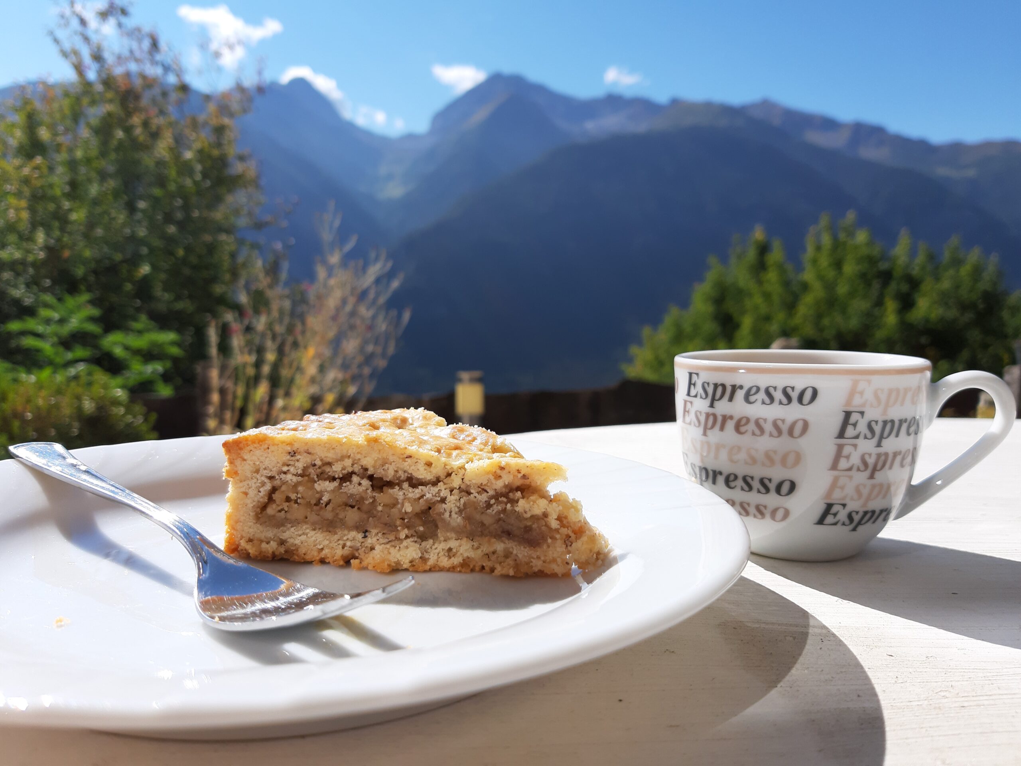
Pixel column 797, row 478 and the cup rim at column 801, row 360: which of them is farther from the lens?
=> The cup rim at column 801, row 360.
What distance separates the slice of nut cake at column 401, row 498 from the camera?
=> 9.9 in.
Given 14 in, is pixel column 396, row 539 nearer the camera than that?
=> Yes.
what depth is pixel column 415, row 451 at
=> 9.7 in.
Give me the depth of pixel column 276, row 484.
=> 10.3 in.
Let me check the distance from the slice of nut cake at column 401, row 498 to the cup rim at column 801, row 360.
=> 5.4 in.
